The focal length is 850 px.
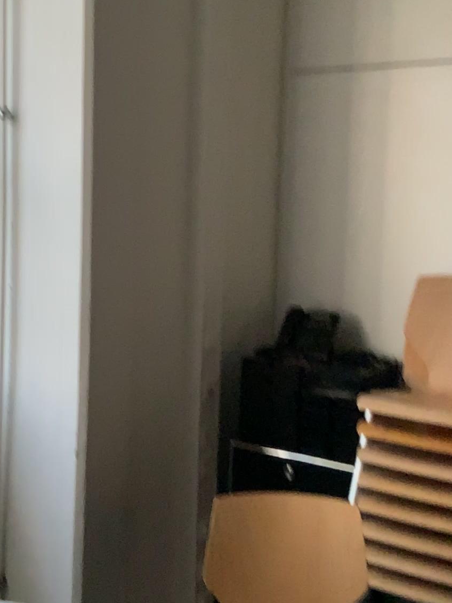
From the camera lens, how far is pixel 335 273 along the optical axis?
3367 millimetres

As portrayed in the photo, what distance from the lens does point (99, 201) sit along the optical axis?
2.63 meters

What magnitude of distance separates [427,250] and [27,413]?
5.03 ft

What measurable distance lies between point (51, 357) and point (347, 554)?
109cm

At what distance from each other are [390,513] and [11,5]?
2.04 m

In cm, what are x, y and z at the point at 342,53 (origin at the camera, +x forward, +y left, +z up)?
(327, -46, 97)

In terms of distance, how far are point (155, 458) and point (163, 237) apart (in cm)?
77

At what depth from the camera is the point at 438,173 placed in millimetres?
3076

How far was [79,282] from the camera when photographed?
2.64 m

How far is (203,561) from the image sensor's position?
2.40m

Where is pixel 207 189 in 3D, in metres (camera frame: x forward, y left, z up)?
(3.12, 0.07, 0.41)

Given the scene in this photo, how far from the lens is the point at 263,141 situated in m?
3.38

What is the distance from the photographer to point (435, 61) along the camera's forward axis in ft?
10.0

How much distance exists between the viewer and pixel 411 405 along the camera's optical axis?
114 inches

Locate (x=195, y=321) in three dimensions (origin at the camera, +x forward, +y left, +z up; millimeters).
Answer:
(3144, 113, -73)

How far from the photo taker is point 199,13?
299 centimetres
